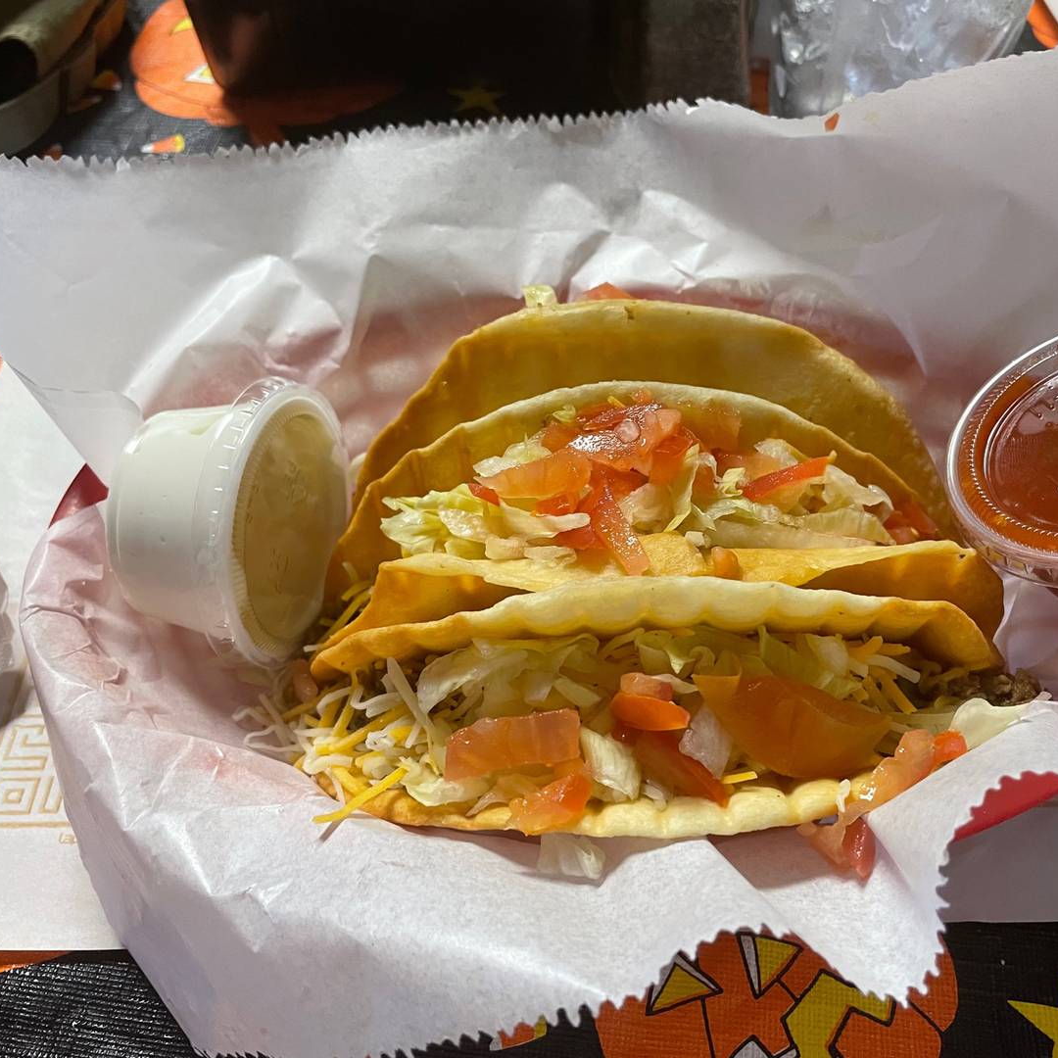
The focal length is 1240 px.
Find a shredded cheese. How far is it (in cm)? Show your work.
Pixel: (361, 797)
Endpoints: (312, 821), (406, 769)
Apparent size = √((406 - 312)² + (821 - 769)²) = 107 px
Physical size ≈ 2.2 cm
Depth = focal length · physical size / apparent size = 1240 · 2.2 / 107 = 25.5 cm
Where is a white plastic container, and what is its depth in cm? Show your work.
Pixel: (232, 516)
Endpoints: (198, 629), (271, 378)
Apparent size = √((271 - 198)² + (629 - 378)²) = 261 px
Physical size ≈ 6.0 cm
Depth = focal length · physical size / apparent size = 1240 · 6.0 / 261 = 28.5 cm
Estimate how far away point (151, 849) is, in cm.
24.5
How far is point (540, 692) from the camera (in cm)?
27.1
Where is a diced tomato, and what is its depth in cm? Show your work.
Pixel: (793, 724)
Endpoints: (694, 682), (873, 750)
Apparent size = √((873 - 694)² + (750 - 682)²) = 191 px
Physical size ≈ 4.1 cm
Depth = focal length · physical size / apparent size = 1240 · 4.1 / 191 = 26.6 cm
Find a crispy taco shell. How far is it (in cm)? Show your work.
Pixel: (675, 556)
Endpoints: (325, 641), (991, 573)
Apparent size = √((991 - 325)² + (641 - 573)²) = 669 px
Physical size ≈ 14.9 cm
Depth = focal length · physical size / apparent size = 1240 · 14.9 / 669 = 27.6 cm
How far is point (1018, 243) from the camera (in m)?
0.316
